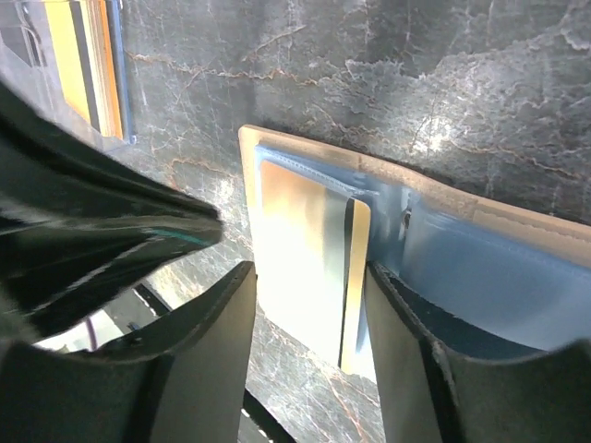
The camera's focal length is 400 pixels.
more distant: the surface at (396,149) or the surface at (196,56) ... surface at (196,56)
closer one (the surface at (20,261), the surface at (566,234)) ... surface at (566,234)
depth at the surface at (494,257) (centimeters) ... 11.1
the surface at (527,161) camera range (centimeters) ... 10.0
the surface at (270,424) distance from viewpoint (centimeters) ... 29.8
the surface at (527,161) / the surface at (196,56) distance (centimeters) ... 14.3
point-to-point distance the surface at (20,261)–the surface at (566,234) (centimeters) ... 15.8
